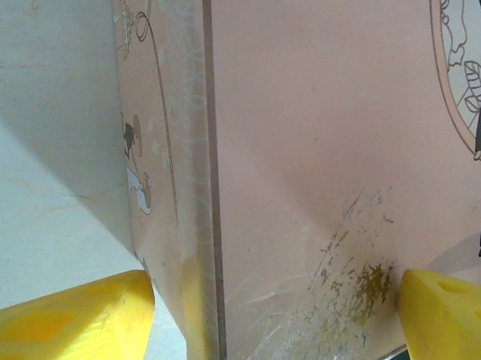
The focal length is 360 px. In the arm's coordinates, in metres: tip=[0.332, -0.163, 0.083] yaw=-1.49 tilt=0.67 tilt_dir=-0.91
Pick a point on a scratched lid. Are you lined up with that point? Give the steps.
Scratched lid: pixel (341, 121)
Spot straight below the gripper: (275, 288)
Gap right in the image ≈ 0.005 m
Gap up in the image ≈ 0.044 m
Image right, in the arm's axes = (cos(yaw), sin(yaw)) = (cos(-1.49), sin(-1.49)) = (0.081, -0.997)
Image up, in the arm's axes = (-sin(yaw), cos(yaw)) = (0.997, 0.081)
Move = gap right * image right + gap up * image up = 0.005 * (0.081, -0.997) + 0.044 * (0.997, 0.081) = (0.044, -0.001) m
Goal = tip + move = (0.332, -0.163) + (0.044, -0.001) = (0.376, -0.164) m
Distance to move = sqrt(0.044^2 + (-0.001)^2) = 0.044 m
Lined up (within 0.02 m)? 0.044 >= 0.02, so no
